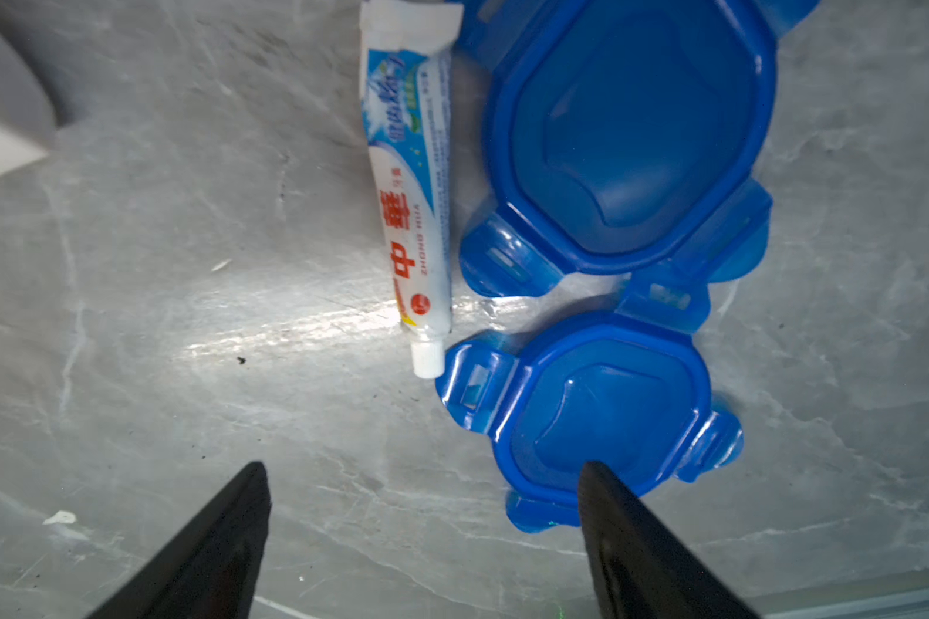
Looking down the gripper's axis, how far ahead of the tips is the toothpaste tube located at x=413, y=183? 45mm
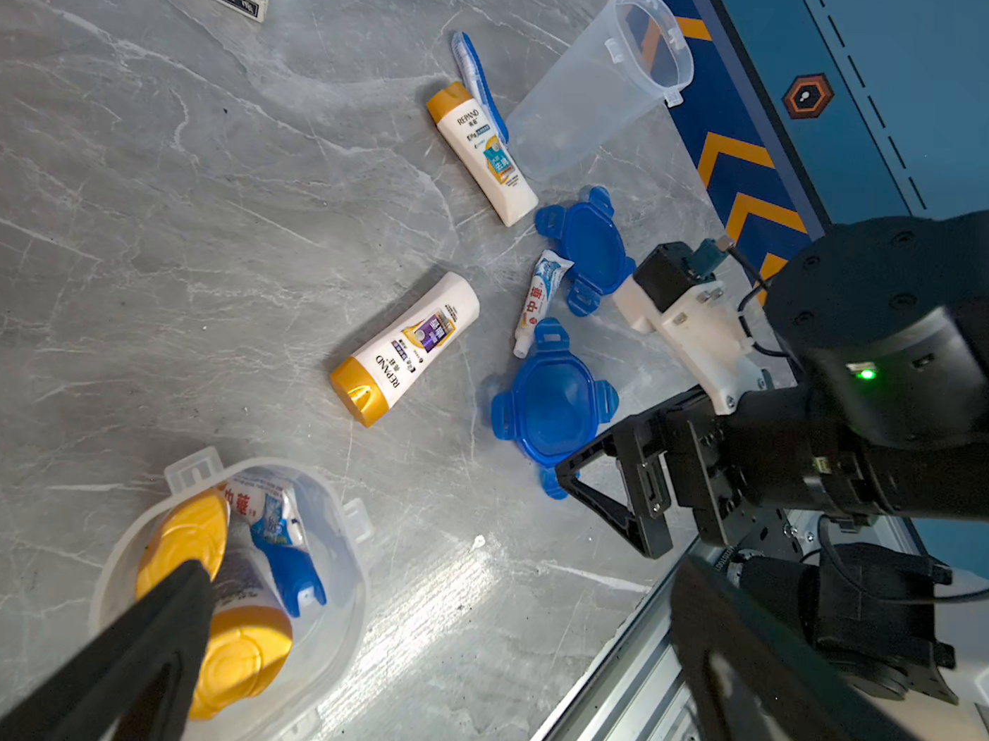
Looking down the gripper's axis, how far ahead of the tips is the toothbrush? 406mm
